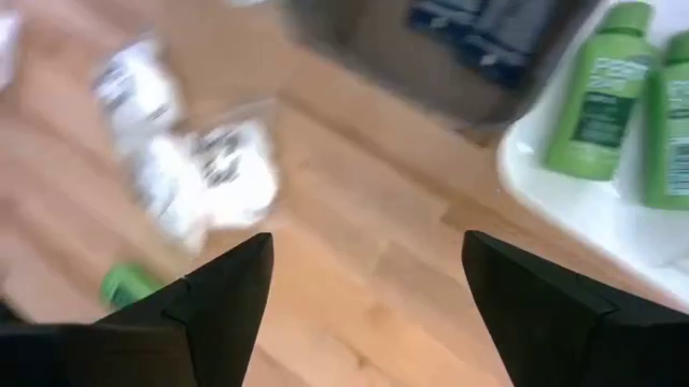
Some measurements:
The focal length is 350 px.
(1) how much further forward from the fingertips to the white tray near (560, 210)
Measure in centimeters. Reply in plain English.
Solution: Still 10.9 centimeters.
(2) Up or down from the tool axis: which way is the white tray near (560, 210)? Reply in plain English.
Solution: Shift down.
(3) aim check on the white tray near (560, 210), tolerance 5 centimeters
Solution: No
